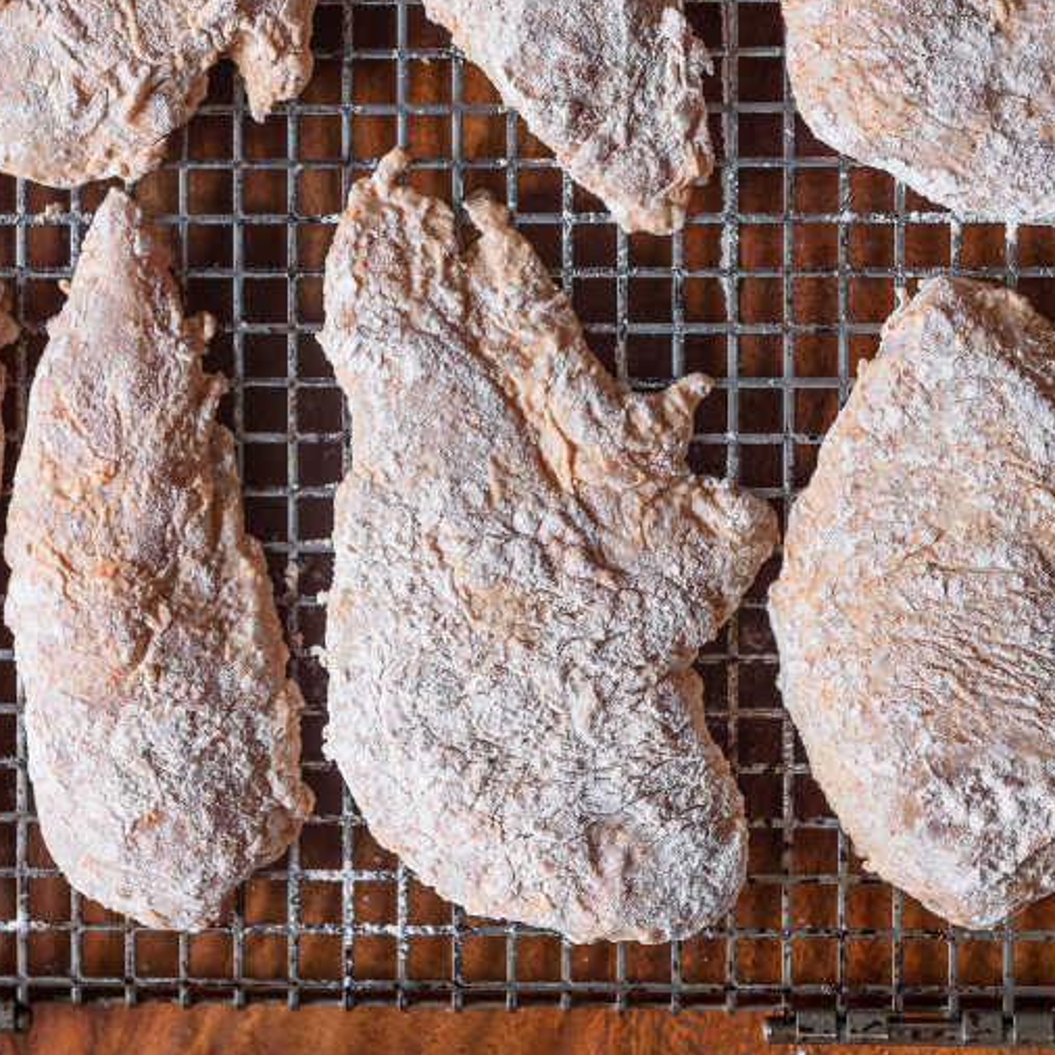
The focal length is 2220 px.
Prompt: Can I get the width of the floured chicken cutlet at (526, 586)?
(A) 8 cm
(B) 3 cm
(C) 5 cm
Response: A

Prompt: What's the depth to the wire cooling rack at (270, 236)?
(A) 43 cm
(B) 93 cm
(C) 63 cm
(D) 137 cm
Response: A

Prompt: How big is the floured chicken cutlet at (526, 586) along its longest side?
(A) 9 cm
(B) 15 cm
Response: B

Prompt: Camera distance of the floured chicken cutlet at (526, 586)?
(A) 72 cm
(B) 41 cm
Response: B

